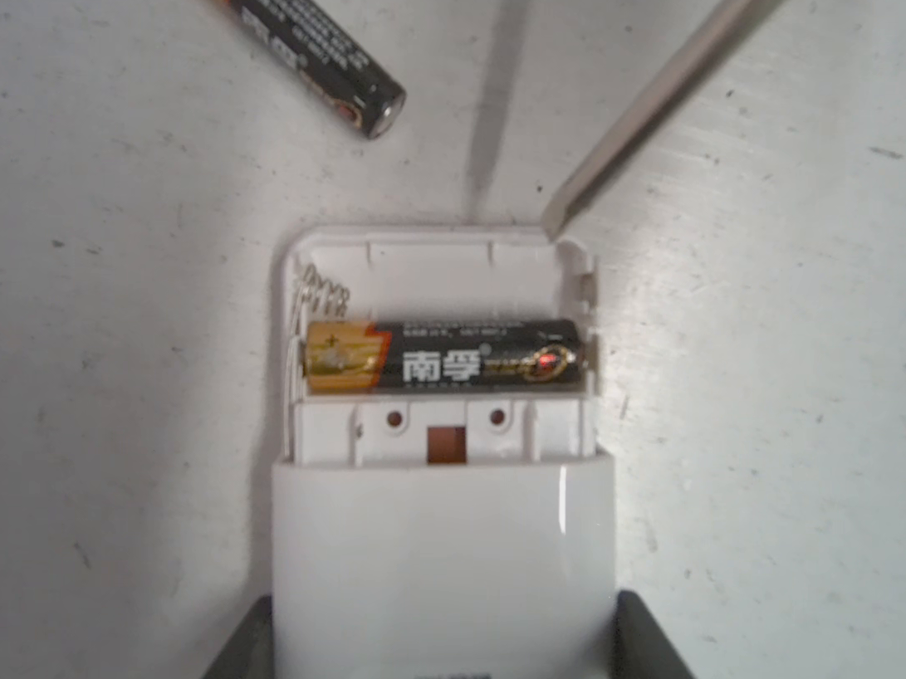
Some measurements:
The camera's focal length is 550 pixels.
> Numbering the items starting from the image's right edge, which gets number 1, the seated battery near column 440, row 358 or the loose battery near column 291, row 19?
the seated battery
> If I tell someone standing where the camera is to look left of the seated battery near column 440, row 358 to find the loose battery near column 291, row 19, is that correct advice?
yes
